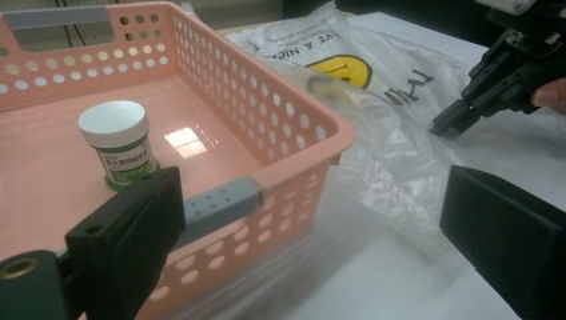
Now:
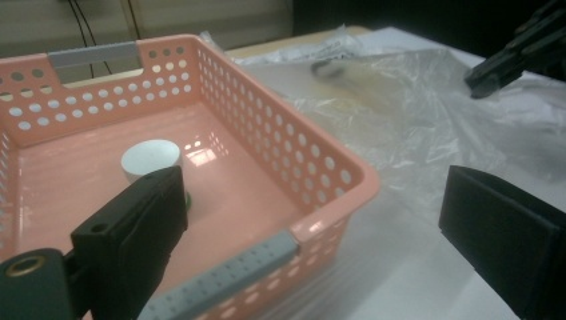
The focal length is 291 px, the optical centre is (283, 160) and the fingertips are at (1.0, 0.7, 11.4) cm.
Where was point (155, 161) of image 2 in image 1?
[118, 122]
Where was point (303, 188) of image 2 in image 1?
[279, 154]
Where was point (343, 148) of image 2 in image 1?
[318, 103]
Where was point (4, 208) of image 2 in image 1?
out of view
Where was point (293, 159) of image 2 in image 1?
[268, 123]
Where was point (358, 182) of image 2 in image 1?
[332, 135]
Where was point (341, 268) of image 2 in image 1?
[317, 237]
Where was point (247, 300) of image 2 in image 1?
[212, 264]
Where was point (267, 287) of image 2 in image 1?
[234, 251]
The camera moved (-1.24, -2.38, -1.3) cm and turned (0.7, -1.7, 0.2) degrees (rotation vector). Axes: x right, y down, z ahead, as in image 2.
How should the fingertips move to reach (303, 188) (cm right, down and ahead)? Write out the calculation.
Match in image 1: (279, 154)
Lens distortion: small
Without the rotation = (279, 154) rotated by (-0.7, 1.7, -0.2) degrees = (288, 158)
Parallax in y = 158 − 188 = -30 px
Pixels from centre = 158 − 160 = -2 px
Depth = (focal length × move down − pixels from centre × move ahead) ÷ parallax = (291 × (-2.38) − (-2) × (-1.3)) ÷ (-30) = (-692.58 − 2.6) ÷ (-30) = -695.18 ÷ (-30) = 23.2 cm
Right of the camera = (x − centre x) × depth ÷ focal length = (303 − 283) × 23.2 ÷ 291 = 1.6 cm
Down from the camera = (y − centre y) × depth ÷ focal length = (188 − 160) × 23.2 ÷ 291 = 2.2 cm
Offset = (right, down, depth) − fingertips = (1.6, 2.2, 23.2) − (1.0, 0.7, 11.4) = (0.6, 1.5, 11.8) cm
Between the fingers? no
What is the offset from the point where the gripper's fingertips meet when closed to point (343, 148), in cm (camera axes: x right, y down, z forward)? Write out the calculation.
Match in image 1: (318, 103)
Lens distortion: small
Without the rotation = (318, 103) rotated by (-0.7, 1.7, -0.2) degrees = (327, 106)
Parallax in y = 106 − 148 = -42 px
Pixels from centre = 106 − 160 = -54 px
Depth = (focal length × move down − pixels from centre × move ahead) ÷ parallax = (291 × (-2.38) − (-54) × (-1.3)) ÷ (-42) = (-692.58 − 70.2) ÷ (-42) = -762.78 ÷ (-42) = 18.2 cm
Right of the camera = (x − centre x) × depth ÷ focal length = (343 − 283) × 18.2 ÷ 291 = 3.8 cm
Down from the camera = (y − centre y) × depth ÷ focal length = (148 − 160) × 18.2 ÷ 291 = -0.8 cm
Offset = (right, down, depth) − fingertips = (3.8, -0.8, 18.2) − (1.0, 0.7, 11.4) = (2.8, -1.5, 6.8) cm
Between the fingers? no
